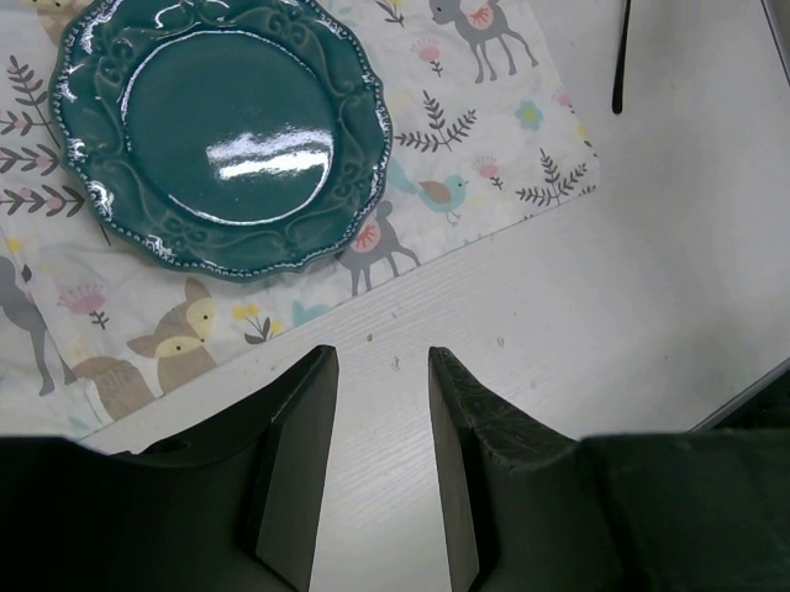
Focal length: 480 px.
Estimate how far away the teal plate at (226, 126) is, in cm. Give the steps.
Real size ≈ 19.6 cm
Opposite edges: (66, 140), (390, 140)
Size in pixels = 390 - 66 = 324 px
Depth = focal length * real size / size in pixels = 480 * 19.6 / 324 = 29.0 cm
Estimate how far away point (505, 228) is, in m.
0.39
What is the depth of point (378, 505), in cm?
33.9
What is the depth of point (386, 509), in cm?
34.1
